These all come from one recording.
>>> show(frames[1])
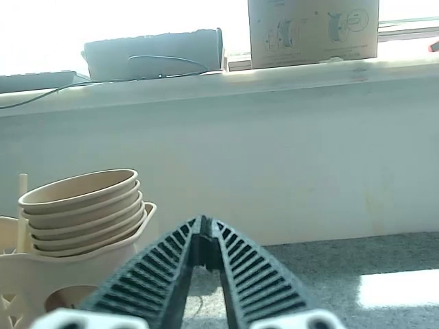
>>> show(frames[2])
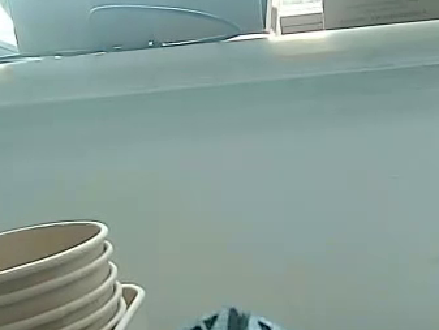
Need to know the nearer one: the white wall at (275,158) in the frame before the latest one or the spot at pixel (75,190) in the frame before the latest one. the spot at pixel (75,190) in the frame before the latest one
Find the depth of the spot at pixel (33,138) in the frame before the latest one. 47.5 cm
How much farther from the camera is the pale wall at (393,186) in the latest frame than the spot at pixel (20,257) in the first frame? 27.8 cm
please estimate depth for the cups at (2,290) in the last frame 18.6 cm
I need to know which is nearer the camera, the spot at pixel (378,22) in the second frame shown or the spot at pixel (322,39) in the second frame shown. the spot at pixel (322,39) in the second frame shown
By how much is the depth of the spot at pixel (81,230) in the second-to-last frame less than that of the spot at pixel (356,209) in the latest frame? 28.5 cm
